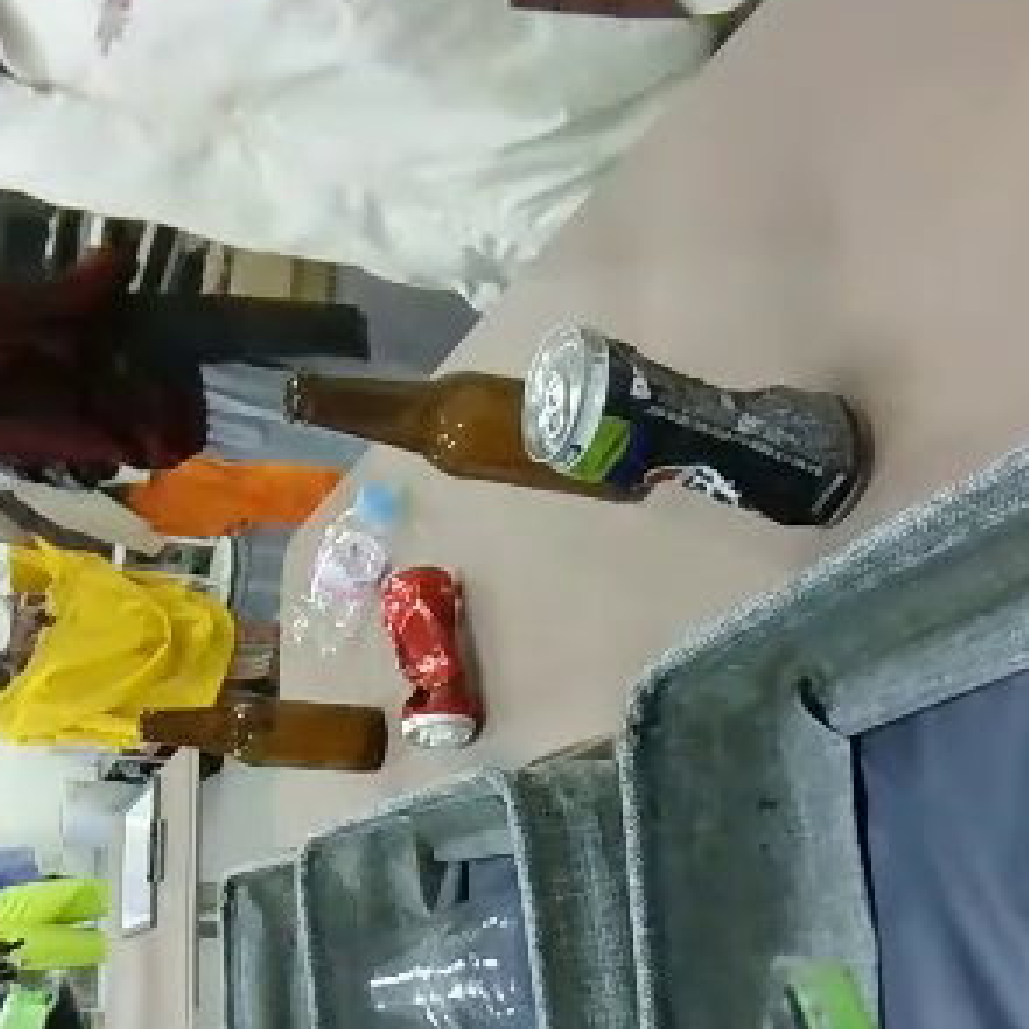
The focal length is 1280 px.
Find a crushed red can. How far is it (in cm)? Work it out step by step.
Location: (442, 715)
Opposite edges: (417, 570), (448, 745)
Span in the image = √((448 - 417)² + (745 - 570)²) = 178 px
Physical span ≈ 12.3 cm
Depth = focal length · physical span / span in the image = 1280 · 12.3 / 178 = 88.4 cm
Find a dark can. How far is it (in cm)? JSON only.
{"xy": [614, 418], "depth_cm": 44.7}
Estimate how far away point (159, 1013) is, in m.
2.553
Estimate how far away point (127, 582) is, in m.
2.837
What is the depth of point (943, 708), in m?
0.423
